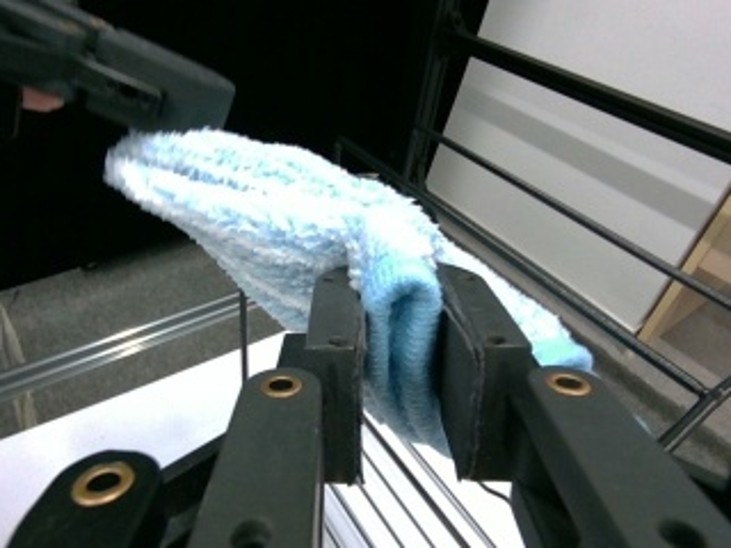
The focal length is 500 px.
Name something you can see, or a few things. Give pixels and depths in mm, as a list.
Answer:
- cloth (259, 215): 127 mm

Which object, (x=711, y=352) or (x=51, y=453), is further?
(x=711, y=352)

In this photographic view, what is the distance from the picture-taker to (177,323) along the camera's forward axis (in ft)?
4.451

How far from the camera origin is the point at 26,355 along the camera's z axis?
1.201m

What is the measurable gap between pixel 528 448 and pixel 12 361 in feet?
4.701

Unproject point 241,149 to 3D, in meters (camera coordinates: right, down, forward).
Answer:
(-0.037, -0.037, 0.148)

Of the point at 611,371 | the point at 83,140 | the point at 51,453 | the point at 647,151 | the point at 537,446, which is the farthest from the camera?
the point at 611,371

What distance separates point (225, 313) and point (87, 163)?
1.731 ft

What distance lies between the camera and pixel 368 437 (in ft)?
1.386

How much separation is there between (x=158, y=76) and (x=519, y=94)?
1469mm

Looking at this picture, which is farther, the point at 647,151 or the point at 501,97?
the point at 501,97

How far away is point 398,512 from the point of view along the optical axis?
374 mm

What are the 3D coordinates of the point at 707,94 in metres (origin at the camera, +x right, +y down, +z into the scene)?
(0.732, -0.384, 1.074)

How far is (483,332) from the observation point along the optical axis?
0.254 feet

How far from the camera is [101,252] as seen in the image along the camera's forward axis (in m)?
1.336

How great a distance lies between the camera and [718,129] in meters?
0.846

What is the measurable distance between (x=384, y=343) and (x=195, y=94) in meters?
0.105

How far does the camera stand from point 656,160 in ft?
3.965
